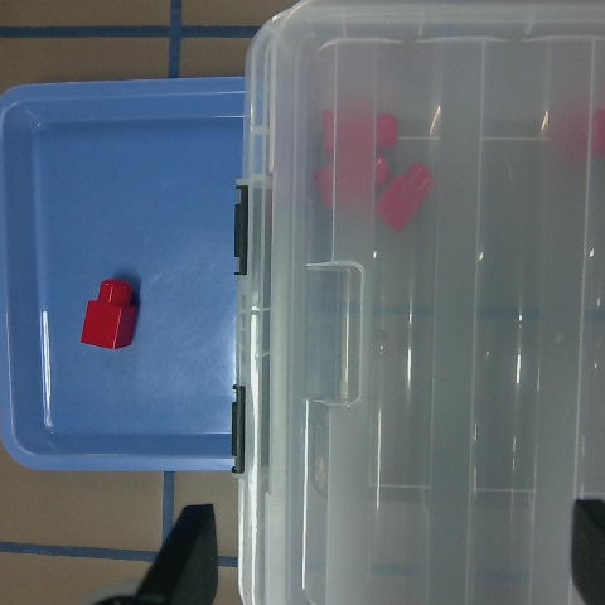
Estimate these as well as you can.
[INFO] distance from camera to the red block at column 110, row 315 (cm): 49.1
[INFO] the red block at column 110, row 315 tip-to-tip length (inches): 2.4
